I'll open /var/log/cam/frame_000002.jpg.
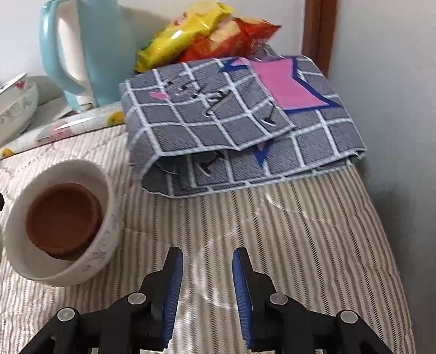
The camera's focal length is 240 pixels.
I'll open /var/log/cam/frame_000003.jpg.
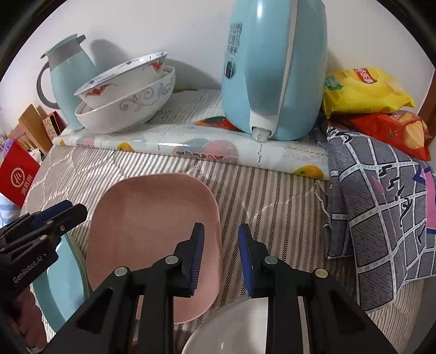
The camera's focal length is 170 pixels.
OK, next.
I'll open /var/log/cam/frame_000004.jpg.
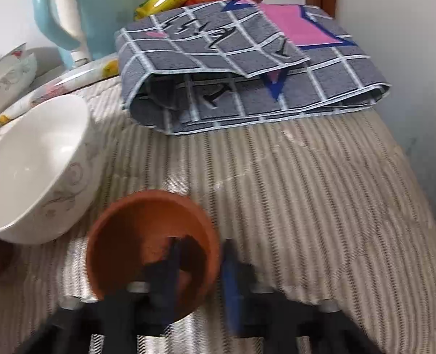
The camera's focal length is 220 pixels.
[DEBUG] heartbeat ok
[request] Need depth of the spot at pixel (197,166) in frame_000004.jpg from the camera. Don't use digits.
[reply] One hundred sixty-one millimetres
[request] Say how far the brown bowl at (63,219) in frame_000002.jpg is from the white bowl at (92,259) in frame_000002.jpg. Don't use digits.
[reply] Sixty-five millimetres
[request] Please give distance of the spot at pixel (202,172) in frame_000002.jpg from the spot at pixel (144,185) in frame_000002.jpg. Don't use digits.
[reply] Sixty-three millimetres
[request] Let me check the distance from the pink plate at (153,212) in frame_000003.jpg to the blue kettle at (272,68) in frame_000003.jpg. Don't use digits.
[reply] One hundred seventy-three millimetres
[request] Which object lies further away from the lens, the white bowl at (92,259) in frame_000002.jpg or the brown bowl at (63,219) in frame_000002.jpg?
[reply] The brown bowl
